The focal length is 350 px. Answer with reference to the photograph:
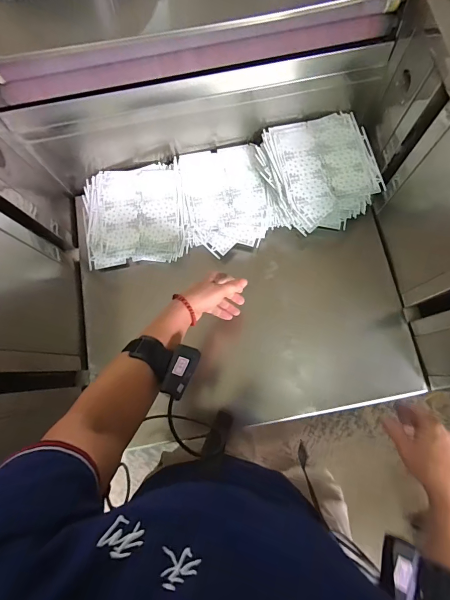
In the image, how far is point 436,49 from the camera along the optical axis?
49.0 centimetres

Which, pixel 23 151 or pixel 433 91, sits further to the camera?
pixel 23 151

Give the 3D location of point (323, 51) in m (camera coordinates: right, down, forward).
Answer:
(0.175, -0.442, 0.592)

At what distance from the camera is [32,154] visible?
2.275 ft

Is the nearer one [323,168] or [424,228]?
[424,228]

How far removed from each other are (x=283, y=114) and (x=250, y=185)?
158mm

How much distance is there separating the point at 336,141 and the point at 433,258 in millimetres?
305

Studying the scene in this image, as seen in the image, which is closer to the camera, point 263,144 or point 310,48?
point 310,48

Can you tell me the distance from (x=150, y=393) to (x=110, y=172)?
54.3 centimetres

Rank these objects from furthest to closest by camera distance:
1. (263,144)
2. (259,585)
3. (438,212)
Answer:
(263,144), (438,212), (259,585)

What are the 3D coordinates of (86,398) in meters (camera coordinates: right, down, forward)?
(-0.162, 0.114, 0.416)

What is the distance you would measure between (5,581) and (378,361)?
721 mm

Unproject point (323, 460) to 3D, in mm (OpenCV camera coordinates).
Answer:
(356, 572, 1253)

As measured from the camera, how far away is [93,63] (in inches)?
21.68

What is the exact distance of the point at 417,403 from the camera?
1.238 metres

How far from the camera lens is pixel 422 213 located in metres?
0.612

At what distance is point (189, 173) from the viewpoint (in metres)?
0.756

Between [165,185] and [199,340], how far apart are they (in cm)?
40.1

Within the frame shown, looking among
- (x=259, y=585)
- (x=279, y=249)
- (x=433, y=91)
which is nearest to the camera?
(x=259, y=585)

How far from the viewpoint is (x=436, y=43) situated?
0.488 m

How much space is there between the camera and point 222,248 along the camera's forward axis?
0.752m

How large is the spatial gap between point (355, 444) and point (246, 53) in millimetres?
1227

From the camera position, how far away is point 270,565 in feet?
0.781
